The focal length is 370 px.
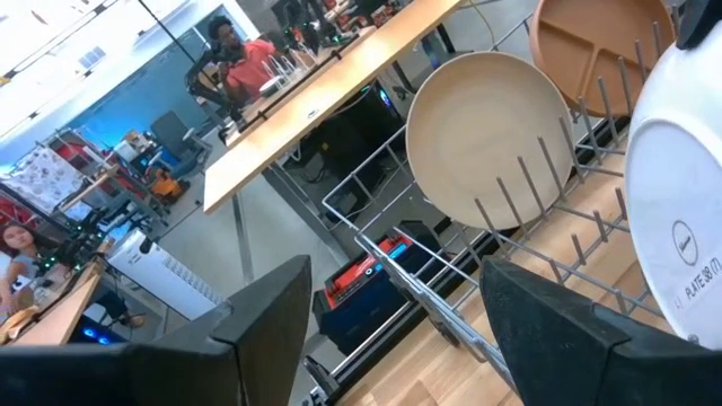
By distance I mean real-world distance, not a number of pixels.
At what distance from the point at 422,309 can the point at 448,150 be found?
0.642 ft

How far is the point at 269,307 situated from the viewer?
7.1 cm

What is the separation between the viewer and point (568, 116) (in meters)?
0.399

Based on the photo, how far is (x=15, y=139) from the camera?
3767 mm

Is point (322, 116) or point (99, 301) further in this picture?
point (99, 301)

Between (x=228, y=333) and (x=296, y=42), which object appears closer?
(x=228, y=333)

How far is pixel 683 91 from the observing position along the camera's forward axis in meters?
0.175

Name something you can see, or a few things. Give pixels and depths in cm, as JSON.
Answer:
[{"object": "white plate", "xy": [683, 226], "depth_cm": 18.9}]

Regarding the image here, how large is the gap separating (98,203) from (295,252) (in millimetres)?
3169

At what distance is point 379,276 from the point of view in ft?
4.202

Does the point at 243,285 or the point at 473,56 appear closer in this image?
the point at 473,56

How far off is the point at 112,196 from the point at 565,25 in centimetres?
505.9

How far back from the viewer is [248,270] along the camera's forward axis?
107.15 inches

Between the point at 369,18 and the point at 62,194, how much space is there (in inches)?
151.68

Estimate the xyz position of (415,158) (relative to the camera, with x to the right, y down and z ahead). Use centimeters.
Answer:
(5.5, -5.1, 39.3)

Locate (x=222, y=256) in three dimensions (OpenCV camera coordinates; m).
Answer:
(-1.232, 0.437, 3.173)

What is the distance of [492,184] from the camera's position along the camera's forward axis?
40.2 centimetres

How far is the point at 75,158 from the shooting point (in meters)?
4.062
